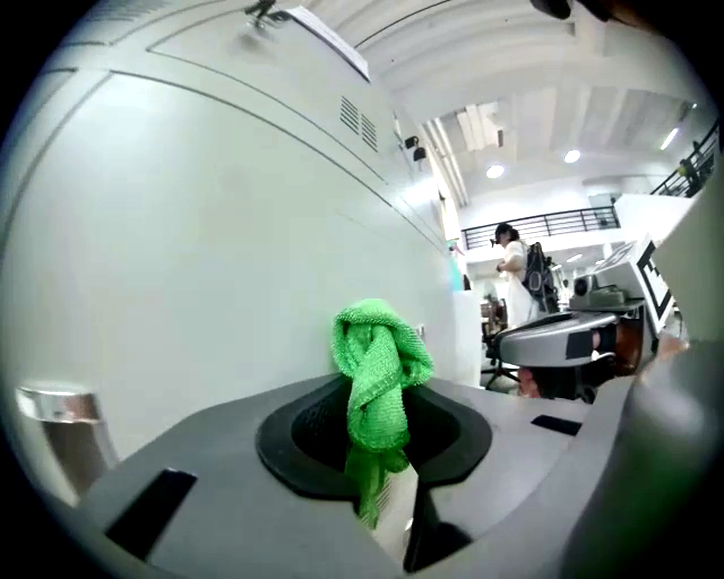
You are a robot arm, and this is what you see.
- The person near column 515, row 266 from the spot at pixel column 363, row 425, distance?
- About 169.4 cm.
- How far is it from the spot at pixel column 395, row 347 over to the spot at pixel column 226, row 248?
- About 9.3 cm.
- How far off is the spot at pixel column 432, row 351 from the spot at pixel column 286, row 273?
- About 26.3 cm.
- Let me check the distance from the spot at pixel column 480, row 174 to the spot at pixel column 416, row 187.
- About 673.4 cm.
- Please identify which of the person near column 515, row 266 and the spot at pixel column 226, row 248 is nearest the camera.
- The spot at pixel column 226, row 248.
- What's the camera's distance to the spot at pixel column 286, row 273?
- About 8.6 cm.
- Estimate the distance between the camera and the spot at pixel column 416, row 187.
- About 29.8 cm.
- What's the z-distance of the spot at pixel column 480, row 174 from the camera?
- About 449.4 cm.
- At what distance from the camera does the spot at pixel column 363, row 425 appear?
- About 7.2 cm.
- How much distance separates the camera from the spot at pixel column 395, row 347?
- About 8.3 cm.
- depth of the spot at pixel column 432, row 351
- About 26.7 cm.
